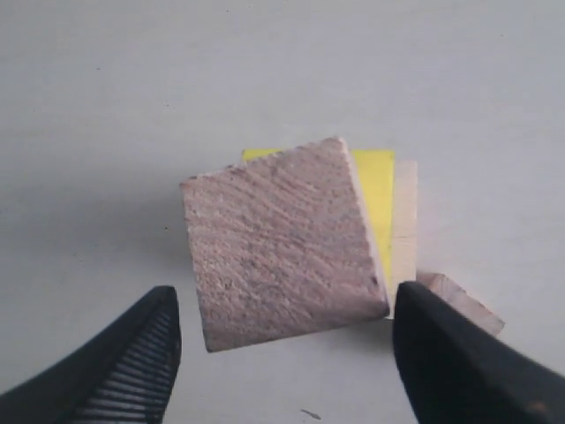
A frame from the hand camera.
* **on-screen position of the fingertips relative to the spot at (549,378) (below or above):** Above
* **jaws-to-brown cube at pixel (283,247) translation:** Left 0.1 centimetres / up 1.9 centimetres / forward 0.5 centimetres
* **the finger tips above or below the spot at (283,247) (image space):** Below
